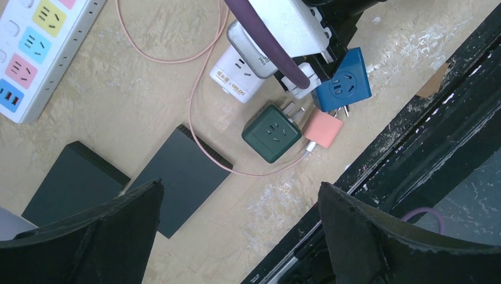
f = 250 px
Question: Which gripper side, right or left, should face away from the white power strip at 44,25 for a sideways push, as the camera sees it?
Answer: right

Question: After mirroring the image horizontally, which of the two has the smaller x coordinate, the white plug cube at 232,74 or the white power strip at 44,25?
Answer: the white plug cube

